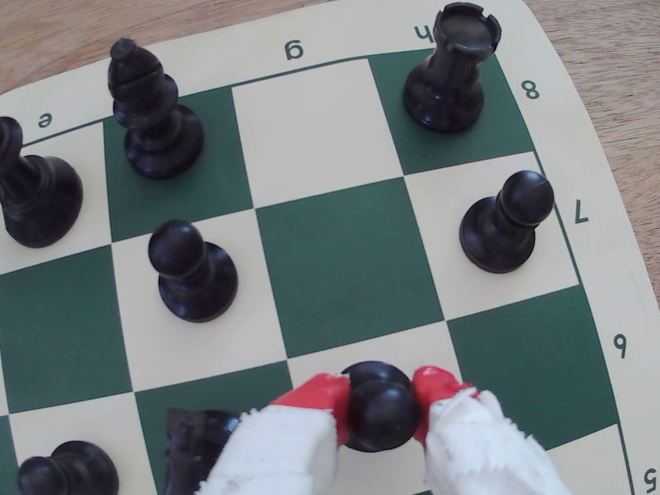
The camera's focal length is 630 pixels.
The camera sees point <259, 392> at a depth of 14 centimeters.
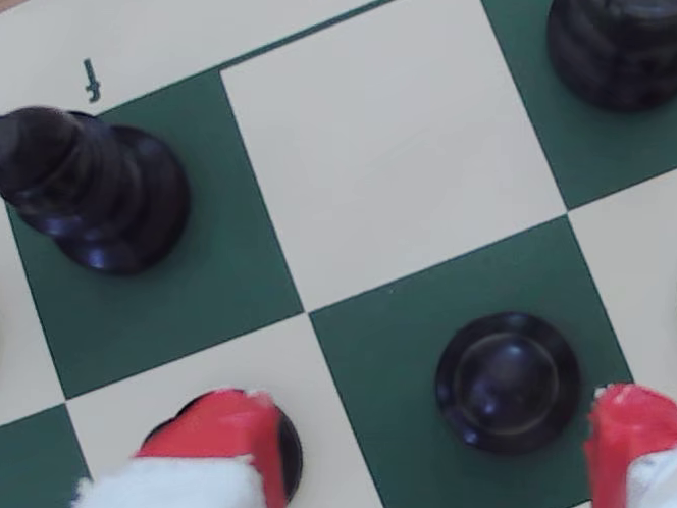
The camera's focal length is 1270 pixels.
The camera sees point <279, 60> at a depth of 18 centimeters.
